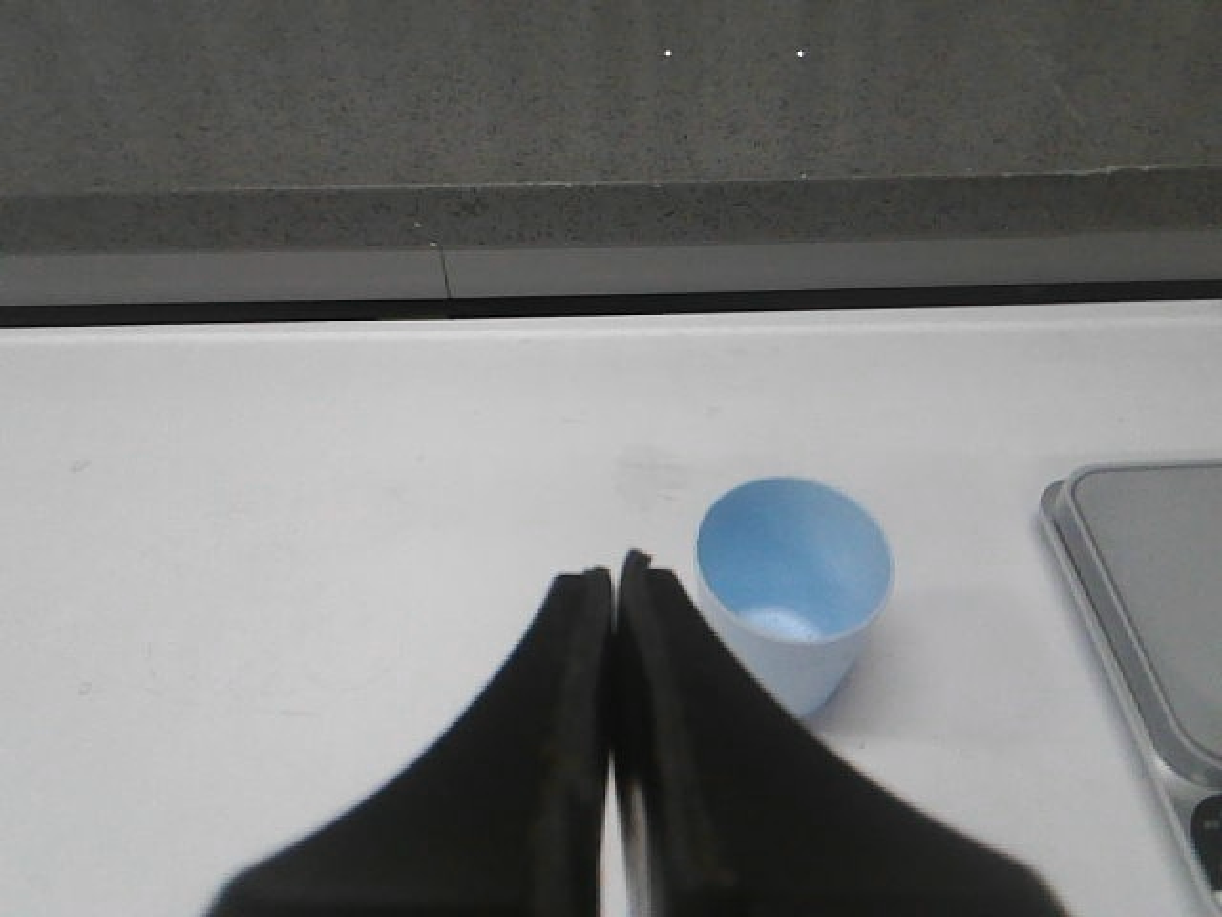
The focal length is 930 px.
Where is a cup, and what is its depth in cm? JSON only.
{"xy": [795, 564], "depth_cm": 40.9}
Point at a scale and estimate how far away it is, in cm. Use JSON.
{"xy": [1135, 530], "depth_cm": 41.3}
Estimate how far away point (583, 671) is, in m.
0.10
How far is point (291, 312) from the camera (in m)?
0.59
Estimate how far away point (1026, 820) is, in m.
0.37
